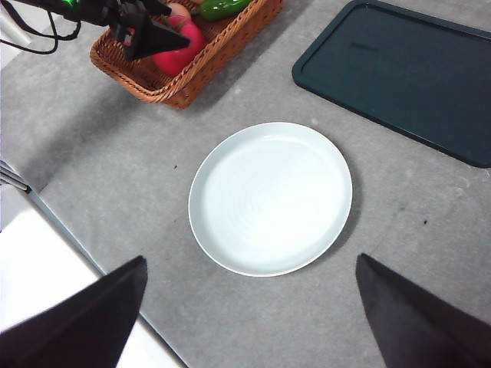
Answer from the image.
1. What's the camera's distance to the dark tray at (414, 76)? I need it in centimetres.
40.9
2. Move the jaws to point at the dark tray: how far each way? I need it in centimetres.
right by 19.2; up by 4.1
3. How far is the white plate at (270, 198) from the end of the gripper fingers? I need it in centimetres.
27.3
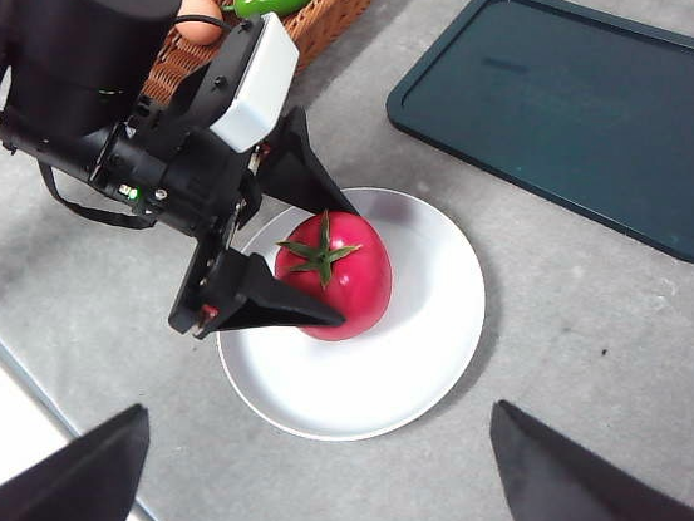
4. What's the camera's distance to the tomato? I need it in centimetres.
32.8
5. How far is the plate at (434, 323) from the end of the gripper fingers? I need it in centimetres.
26.1
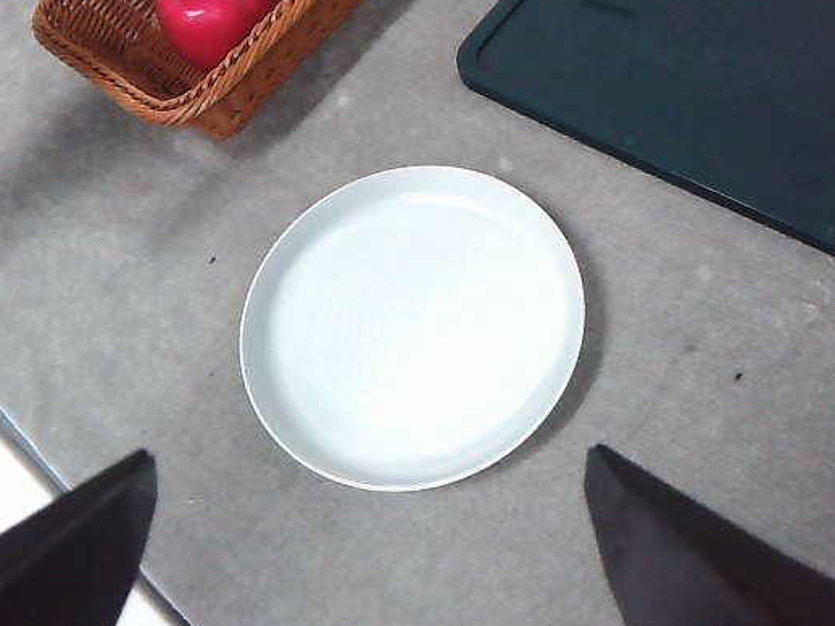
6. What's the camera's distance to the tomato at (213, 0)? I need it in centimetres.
46.9
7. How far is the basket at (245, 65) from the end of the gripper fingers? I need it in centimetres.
36.7
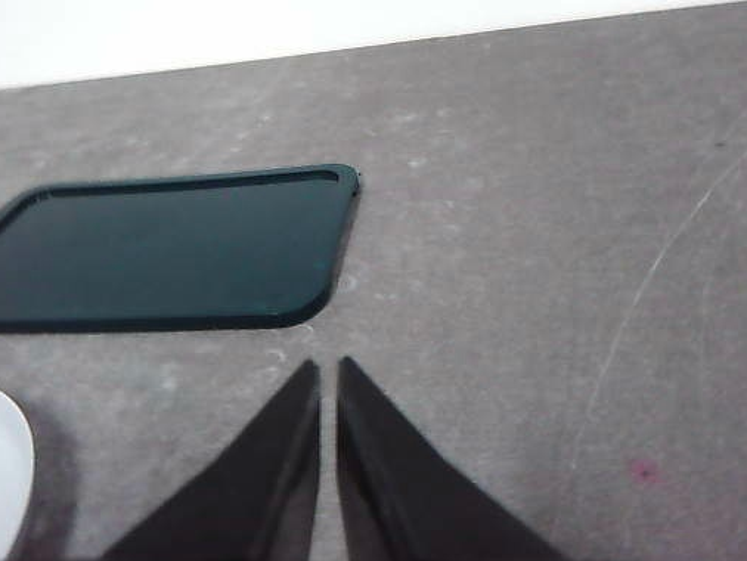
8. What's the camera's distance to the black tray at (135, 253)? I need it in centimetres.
42.0
